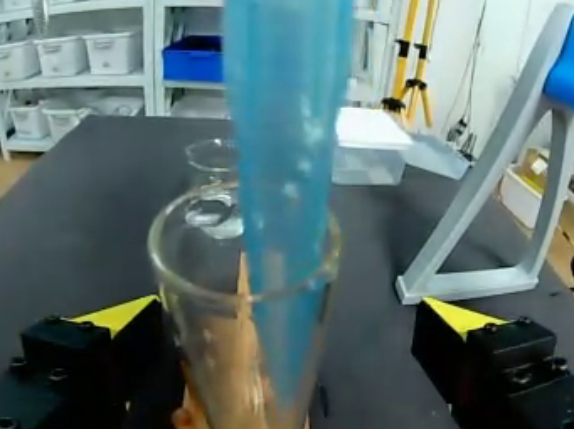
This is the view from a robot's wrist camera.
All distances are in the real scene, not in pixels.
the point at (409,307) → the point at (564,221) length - 234 centimetres
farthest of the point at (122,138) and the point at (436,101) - The point at (436,101)
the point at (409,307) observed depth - 30 centimetres
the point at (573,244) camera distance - 164 centimetres
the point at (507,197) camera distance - 193 centimetres
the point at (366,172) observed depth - 46 centimetres
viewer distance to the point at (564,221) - 185 centimetres
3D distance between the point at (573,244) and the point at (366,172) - 204 centimetres
